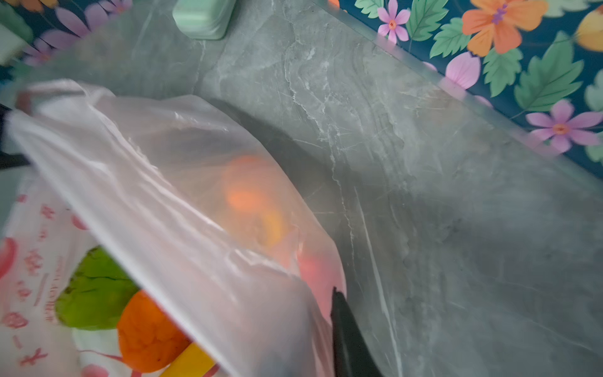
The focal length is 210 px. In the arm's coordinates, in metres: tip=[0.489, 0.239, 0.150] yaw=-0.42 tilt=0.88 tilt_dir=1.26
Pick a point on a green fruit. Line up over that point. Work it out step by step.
Green fruit: at (95, 297)
Where the gripper would land: (329, 289)
Gap right in the picture ≈ -0.200 m
Gap up in the picture ≈ -0.004 m
Picture right, in the arm's axes = (cos(yaw), sin(yaw)) = (cos(-0.42), sin(-0.42)) = (0.913, -0.408)
Picture up, in the arm's axes = (-sin(yaw), cos(yaw)) = (0.408, 0.913)
Move = gap right · picture right + gap up · picture up = -0.200 · (0.913, -0.408) + (-0.004) · (0.408, 0.913) = (-0.184, 0.078) m
Goal = tip + move = (0.489, 0.239) + (-0.184, 0.078) = (0.305, 0.317) m
Length of the move = √((-0.184)² + 0.078²) = 0.200 m
Lined up already (within 0.02 m)? 0.200 ≥ 0.02, so no
